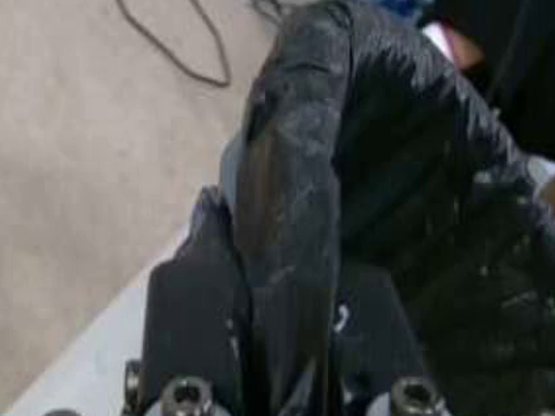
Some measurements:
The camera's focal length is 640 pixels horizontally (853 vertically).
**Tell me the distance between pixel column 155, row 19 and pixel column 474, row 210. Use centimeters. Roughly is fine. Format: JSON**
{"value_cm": 110}

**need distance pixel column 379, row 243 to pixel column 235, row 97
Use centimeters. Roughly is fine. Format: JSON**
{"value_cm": 111}

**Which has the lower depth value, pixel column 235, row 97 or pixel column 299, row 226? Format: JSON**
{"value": "pixel column 299, row 226"}

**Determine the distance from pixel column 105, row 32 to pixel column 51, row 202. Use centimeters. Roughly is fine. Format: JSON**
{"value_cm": 38}

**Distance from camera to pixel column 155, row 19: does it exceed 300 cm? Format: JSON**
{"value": false}

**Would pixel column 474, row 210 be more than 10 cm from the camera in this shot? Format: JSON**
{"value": true}

